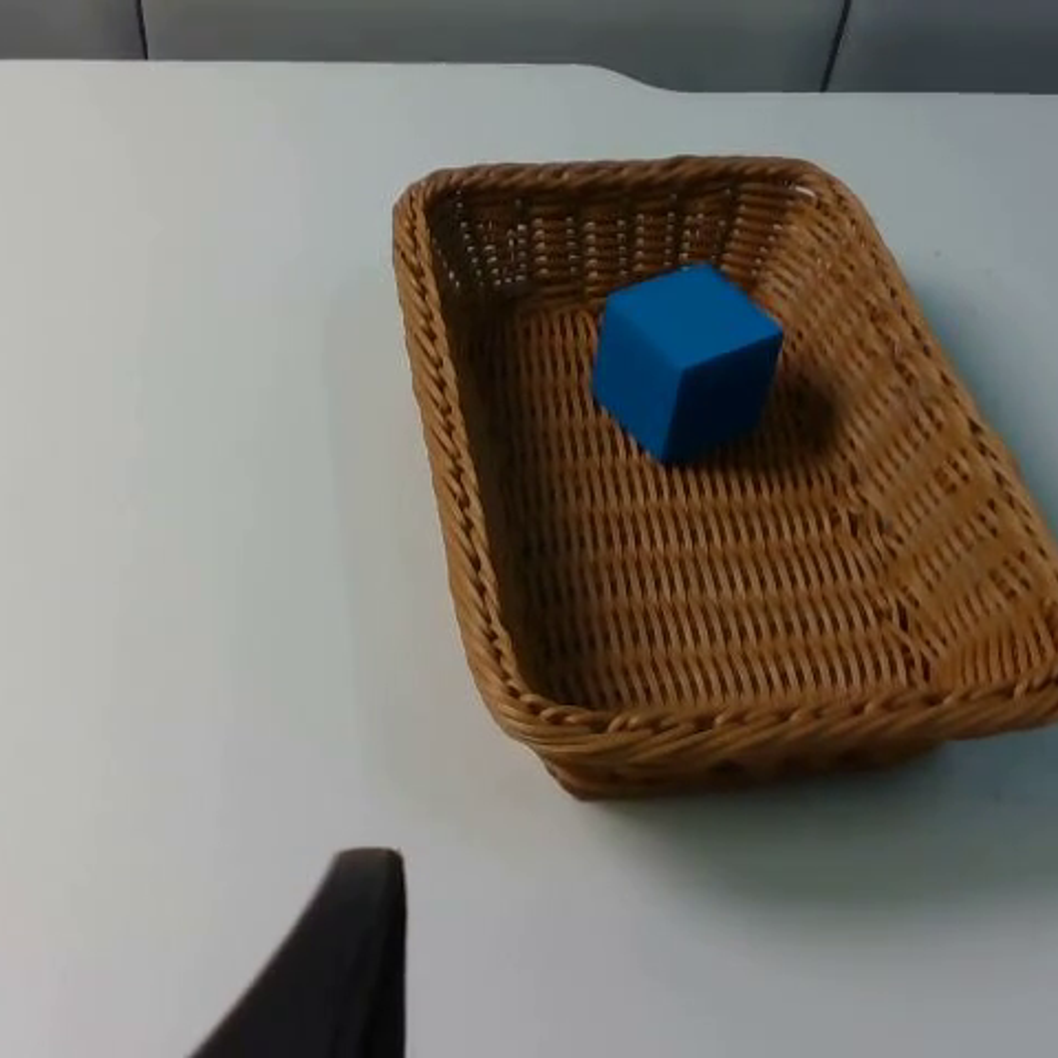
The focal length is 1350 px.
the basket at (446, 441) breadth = 20 cm.
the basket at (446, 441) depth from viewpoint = 47 cm.
